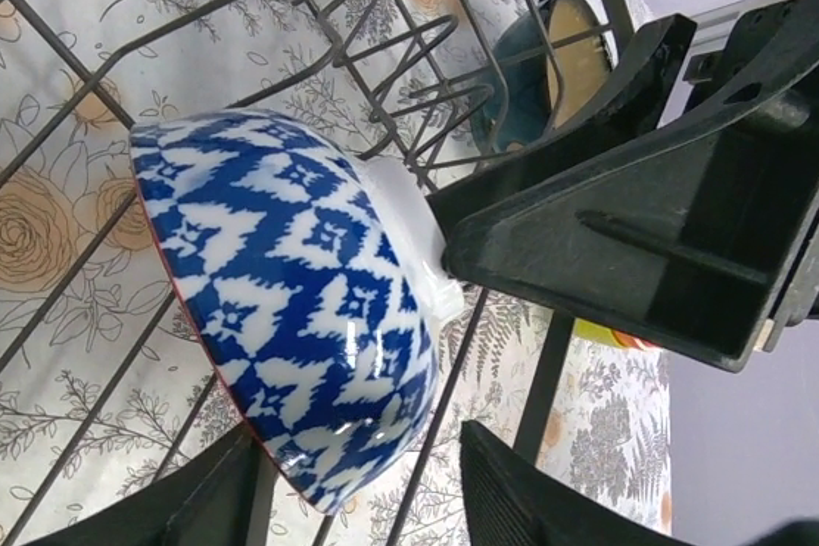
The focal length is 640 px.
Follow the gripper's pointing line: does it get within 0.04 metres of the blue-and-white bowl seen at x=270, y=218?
no

